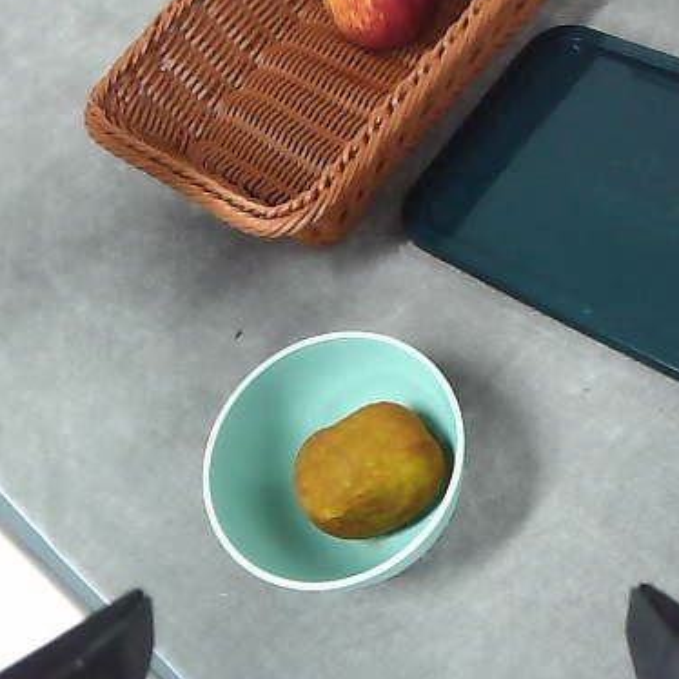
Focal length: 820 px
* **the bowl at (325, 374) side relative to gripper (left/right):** left
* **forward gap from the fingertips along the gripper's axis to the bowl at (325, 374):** 26.9 centimetres
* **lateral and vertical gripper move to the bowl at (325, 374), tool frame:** left by 3.1 centimetres; down by 5.1 centimetres
